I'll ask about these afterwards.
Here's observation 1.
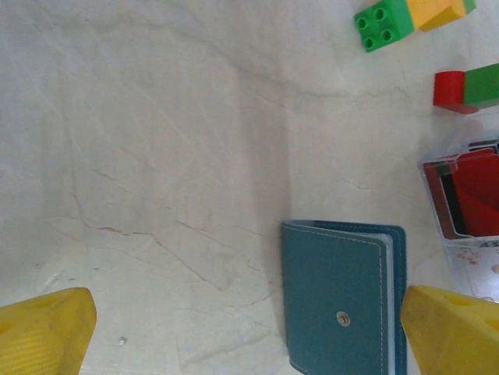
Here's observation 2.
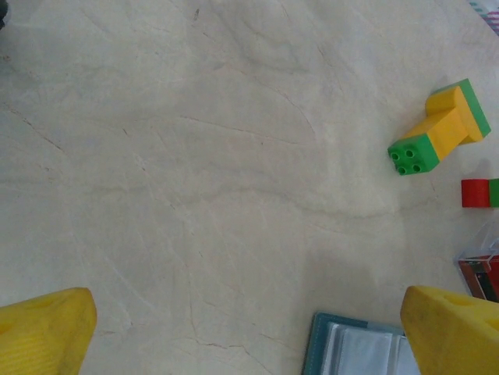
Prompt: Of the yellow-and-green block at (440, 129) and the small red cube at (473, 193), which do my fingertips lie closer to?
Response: The yellow-and-green block is the closer one.

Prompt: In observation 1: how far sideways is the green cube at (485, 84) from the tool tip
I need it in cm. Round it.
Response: Roughly 22 cm right.

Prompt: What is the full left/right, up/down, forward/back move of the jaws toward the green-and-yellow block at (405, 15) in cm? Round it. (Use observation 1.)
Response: The move is 12 cm right, 9 cm up and 19 cm forward.

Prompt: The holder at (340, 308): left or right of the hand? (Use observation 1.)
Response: From what I can see, right.

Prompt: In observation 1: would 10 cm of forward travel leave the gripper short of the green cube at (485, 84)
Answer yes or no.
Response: Yes.

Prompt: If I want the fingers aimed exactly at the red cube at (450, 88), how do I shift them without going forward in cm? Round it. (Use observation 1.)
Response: It needs 20 cm right and 3 cm up.

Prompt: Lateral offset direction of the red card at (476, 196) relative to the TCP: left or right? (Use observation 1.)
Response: Going by the photo, right.

